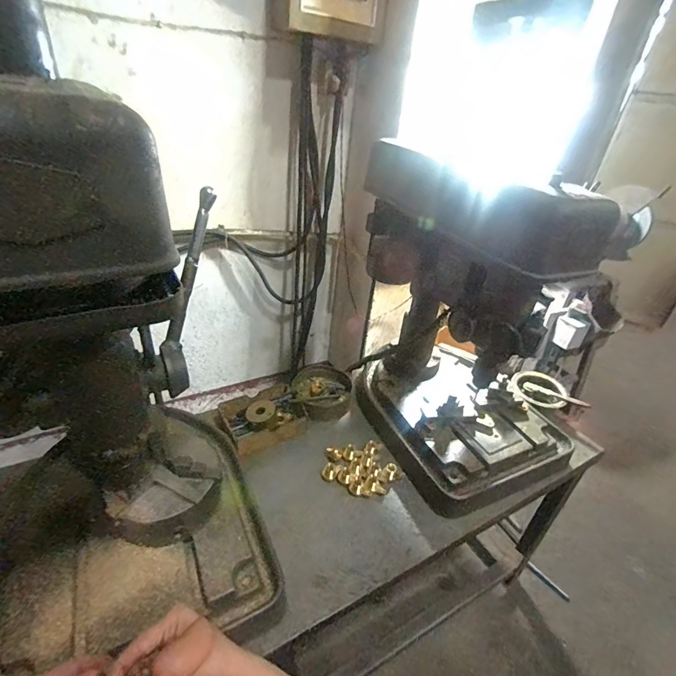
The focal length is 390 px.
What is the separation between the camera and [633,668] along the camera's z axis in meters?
1.205

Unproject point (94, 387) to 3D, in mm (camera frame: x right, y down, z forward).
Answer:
(-397, 81, 629)

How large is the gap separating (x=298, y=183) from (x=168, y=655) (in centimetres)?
130.9

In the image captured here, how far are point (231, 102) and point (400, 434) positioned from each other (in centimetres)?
109.1

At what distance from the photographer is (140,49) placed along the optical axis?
1005 millimetres

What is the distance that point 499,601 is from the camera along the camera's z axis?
1.279 meters

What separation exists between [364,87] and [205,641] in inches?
55.88

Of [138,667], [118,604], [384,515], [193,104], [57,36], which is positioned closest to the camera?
[138,667]

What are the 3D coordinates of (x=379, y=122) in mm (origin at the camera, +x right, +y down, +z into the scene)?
(141, -729, 1300)

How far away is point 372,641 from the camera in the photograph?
1.084 metres

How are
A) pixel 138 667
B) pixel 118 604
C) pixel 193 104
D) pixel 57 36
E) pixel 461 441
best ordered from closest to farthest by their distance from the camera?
pixel 138 667
pixel 118 604
pixel 461 441
pixel 57 36
pixel 193 104

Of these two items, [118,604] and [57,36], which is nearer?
[118,604]

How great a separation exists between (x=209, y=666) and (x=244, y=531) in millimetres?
287

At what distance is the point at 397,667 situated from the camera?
1003 mm

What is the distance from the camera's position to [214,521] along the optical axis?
62.8 cm

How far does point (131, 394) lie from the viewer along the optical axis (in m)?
0.666

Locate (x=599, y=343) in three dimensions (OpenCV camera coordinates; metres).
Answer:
(1.296, 0.026, 1.910)

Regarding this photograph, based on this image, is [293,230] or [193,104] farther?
[293,230]

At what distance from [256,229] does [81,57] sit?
0.623 metres

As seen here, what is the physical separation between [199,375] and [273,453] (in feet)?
2.804

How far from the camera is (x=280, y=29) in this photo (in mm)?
1095

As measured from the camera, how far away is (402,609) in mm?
1177
